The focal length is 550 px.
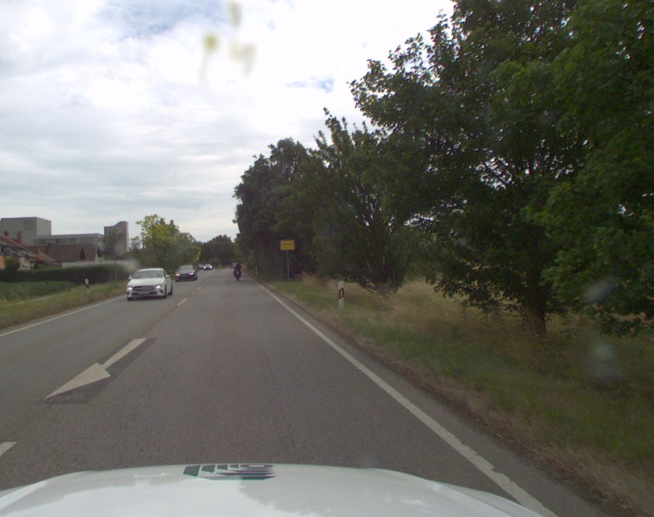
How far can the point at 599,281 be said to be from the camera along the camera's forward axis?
6.27 m

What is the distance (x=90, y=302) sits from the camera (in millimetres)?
22432

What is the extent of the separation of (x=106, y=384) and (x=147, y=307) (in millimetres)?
13124

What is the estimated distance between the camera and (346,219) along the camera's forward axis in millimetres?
19507

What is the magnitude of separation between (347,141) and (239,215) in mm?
24539

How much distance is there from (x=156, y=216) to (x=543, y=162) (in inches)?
2095

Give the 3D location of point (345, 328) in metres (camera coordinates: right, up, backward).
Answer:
(0.30, -1.46, -11.80)

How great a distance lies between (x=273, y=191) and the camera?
3914 cm

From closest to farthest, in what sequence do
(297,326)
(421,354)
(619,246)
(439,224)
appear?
1. (619,246)
2. (421,354)
3. (439,224)
4. (297,326)

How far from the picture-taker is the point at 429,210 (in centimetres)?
995

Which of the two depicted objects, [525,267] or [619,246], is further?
[525,267]

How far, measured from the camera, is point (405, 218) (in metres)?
11.9

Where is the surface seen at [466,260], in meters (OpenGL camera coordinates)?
(2.32, -0.04, -10.20)

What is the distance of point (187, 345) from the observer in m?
9.83

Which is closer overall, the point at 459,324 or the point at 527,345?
the point at 527,345

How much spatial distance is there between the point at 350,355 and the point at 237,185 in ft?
124

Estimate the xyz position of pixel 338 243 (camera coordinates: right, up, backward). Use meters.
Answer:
(0.28, 0.54, -20.11)

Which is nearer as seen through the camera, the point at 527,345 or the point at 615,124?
the point at 615,124

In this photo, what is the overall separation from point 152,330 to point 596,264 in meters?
8.87

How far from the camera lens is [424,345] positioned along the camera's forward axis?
8856 millimetres

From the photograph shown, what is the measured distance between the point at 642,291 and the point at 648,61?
2153 mm

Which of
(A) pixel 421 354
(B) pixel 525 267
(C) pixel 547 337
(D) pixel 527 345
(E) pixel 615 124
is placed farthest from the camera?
(B) pixel 525 267

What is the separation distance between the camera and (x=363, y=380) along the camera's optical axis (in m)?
7.04
